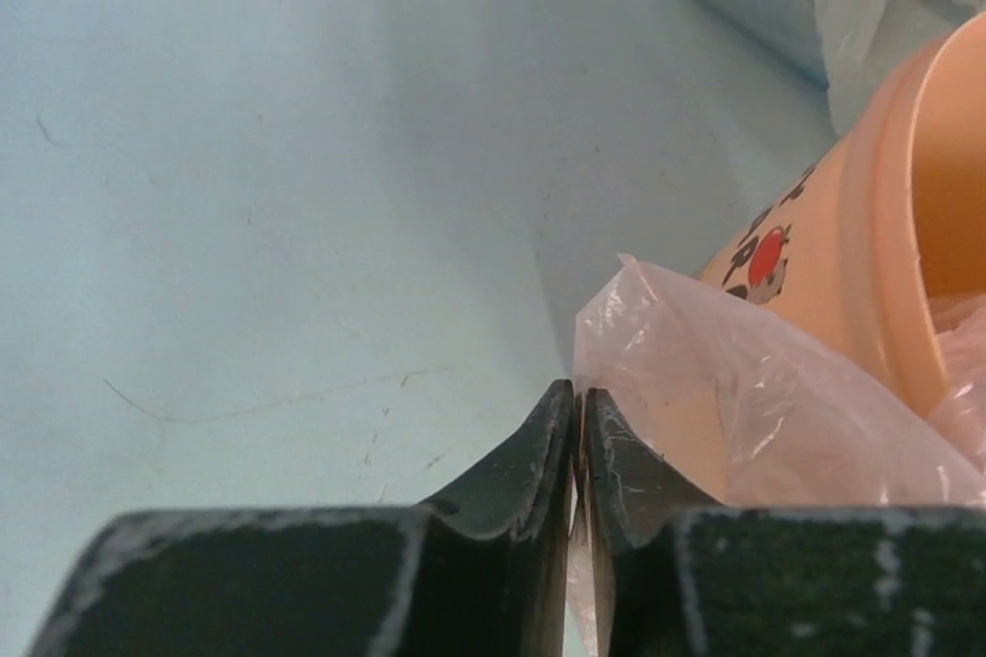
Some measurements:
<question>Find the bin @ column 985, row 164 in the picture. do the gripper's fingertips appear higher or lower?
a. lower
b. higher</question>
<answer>a</answer>
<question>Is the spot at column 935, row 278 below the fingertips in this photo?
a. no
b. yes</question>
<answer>a</answer>
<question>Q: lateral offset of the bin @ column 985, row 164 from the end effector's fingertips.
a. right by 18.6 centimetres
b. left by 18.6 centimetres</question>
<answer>a</answer>
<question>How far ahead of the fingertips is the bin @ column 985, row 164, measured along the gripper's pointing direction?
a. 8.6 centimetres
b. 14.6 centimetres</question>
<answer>b</answer>
